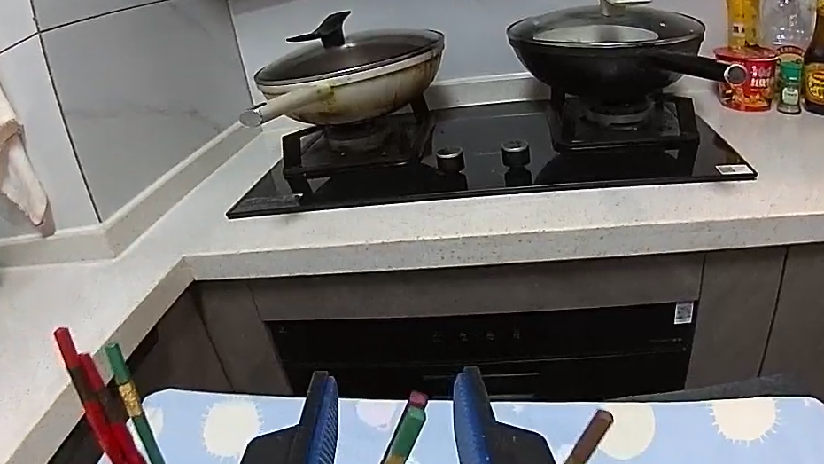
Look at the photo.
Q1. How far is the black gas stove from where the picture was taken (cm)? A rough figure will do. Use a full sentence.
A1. The camera sees the black gas stove at a depth of 86 centimeters.

